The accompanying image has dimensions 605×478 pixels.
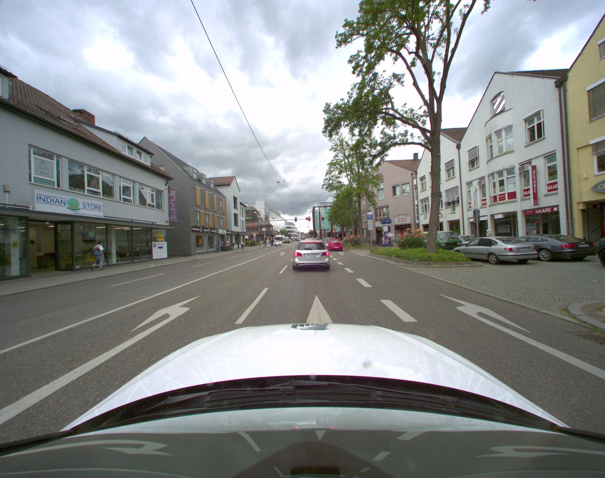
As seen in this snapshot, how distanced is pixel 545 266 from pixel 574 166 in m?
10.3

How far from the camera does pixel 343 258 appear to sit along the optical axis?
16.8m

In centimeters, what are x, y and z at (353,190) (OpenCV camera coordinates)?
(566, -557, 2705)

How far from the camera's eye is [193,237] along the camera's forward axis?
2670 centimetres

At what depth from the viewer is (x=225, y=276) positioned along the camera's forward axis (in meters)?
9.46

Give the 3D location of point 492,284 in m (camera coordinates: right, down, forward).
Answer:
(5.68, 1.41, 6.92)

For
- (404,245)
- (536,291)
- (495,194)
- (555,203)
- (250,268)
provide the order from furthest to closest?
1. (495,194)
2. (555,203)
3. (404,245)
4. (250,268)
5. (536,291)

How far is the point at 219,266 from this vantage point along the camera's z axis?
533 inches

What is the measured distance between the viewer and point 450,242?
16.2 metres

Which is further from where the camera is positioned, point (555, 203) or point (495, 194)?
point (495, 194)

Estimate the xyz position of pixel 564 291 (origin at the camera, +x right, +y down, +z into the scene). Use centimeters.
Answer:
(677, 140, 594)

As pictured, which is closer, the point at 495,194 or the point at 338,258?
the point at 338,258

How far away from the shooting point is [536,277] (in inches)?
317

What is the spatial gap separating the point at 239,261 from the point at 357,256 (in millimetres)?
9408

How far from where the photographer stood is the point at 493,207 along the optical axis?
69.7 ft

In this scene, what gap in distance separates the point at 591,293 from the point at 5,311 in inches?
567

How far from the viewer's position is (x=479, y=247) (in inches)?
503

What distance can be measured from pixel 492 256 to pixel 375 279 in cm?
827

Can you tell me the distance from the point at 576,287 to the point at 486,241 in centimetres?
671

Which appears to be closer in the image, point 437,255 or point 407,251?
point 437,255

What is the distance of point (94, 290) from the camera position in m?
7.65

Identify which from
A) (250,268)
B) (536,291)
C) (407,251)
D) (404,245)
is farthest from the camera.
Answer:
(404,245)

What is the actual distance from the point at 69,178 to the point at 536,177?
31635 mm
